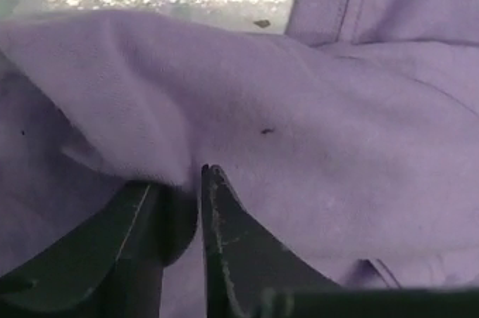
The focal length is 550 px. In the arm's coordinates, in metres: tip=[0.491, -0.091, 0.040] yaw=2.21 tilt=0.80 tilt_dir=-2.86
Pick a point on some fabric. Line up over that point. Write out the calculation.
Fabric: pixel (447, 117)
Going straight down, the gripper lands at: (183, 173)
Offset right in the image ≈ 0.096 m
Offset up in the image ≈ 0.010 m
Image right, in the arm's axes = (cos(yaw), sin(yaw)) = (cos(2.21), sin(2.21)) = (-0.597, 0.803)
Image up, in the arm's axes = (-sin(yaw), cos(yaw)) = (-0.803, -0.597)
Move = offset right × image right + offset up × image up = 0.096 × (-0.597, 0.803) + 0.010 × (-0.803, -0.597) = (-0.065, 0.071) m
New position = tip + move = (0.491, -0.091) + (-0.065, 0.071) = (0.426, -0.020) m
Length of the move = √((-0.065)² + 0.071²) = 0.096 m
Lined up before the move (within 0.02 m)? 0.096 ≥ 0.02, so no
